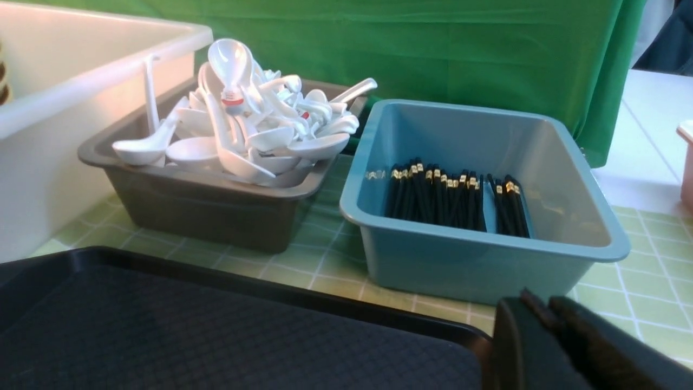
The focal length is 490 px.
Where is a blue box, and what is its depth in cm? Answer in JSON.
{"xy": [472, 266], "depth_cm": 41.0}
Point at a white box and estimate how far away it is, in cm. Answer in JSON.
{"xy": [76, 50], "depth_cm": 71.9}
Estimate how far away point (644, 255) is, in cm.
53.2
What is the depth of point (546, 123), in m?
0.58
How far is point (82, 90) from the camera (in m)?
0.45
